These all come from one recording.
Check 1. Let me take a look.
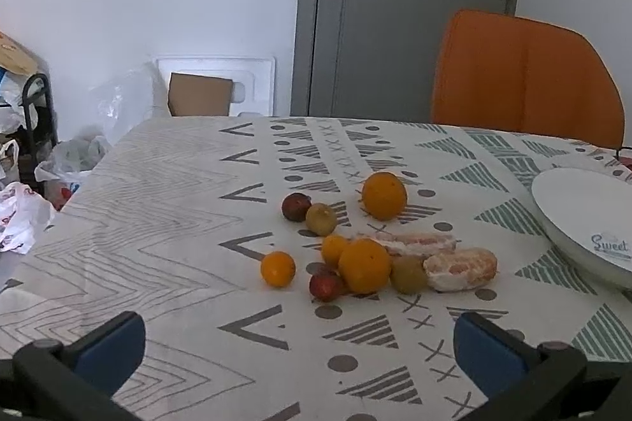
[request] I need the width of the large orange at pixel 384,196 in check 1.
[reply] 4.2 centimeters
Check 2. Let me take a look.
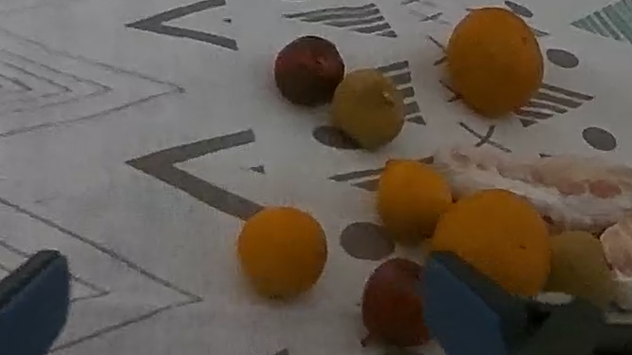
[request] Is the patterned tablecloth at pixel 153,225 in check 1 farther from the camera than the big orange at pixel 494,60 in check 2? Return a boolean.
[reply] true
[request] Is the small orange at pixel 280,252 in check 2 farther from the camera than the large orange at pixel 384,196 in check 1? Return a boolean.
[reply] false
